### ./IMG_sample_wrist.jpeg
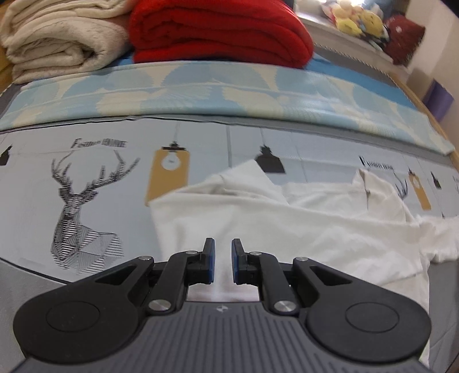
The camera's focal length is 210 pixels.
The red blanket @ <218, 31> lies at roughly 48.8 centimeters from the camera.
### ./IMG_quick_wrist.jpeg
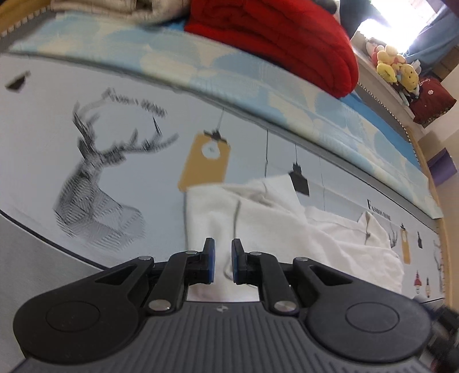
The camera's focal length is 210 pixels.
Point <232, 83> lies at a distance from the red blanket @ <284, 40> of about 25.2 centimeters.
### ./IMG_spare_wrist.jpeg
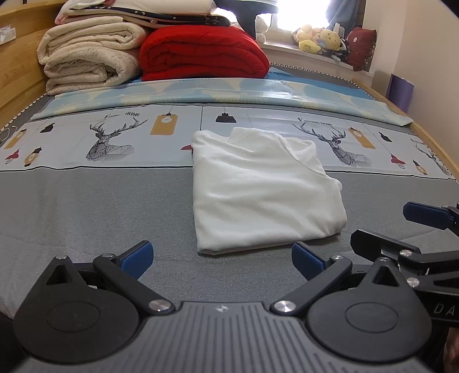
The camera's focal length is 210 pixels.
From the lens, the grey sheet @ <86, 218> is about 31.4 centimeters away.
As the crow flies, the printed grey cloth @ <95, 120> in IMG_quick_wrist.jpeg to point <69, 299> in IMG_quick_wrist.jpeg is 31.3 centimeters.
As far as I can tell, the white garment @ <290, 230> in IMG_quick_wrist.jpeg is 28.7 centimeters from the camera.
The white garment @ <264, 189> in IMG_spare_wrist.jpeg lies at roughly 32.8 centimeters from the camera.
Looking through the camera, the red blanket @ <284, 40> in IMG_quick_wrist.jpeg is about 48.4 centimeters away.
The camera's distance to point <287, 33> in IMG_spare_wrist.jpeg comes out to 166.7 centimeters.
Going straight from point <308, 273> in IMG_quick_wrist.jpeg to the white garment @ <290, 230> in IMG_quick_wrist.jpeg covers 21.5 centimeters.
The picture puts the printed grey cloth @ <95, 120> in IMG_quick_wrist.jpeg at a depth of 28.0 centimeters.
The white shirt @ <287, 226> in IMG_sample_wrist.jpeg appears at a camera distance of 30.7 centimeters.
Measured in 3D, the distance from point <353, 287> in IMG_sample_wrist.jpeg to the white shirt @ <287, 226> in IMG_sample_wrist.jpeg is 24.9 centimeters.
